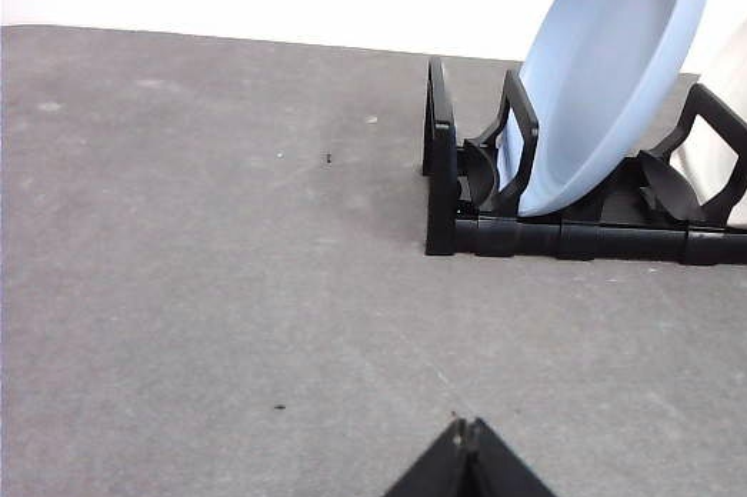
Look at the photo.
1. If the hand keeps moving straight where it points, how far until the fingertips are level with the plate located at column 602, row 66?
12.7 inches
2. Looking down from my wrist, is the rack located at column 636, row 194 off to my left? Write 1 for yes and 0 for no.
0
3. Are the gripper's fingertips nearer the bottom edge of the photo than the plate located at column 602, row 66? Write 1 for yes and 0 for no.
1
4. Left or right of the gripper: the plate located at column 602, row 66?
right
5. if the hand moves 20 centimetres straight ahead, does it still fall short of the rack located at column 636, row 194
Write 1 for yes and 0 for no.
1
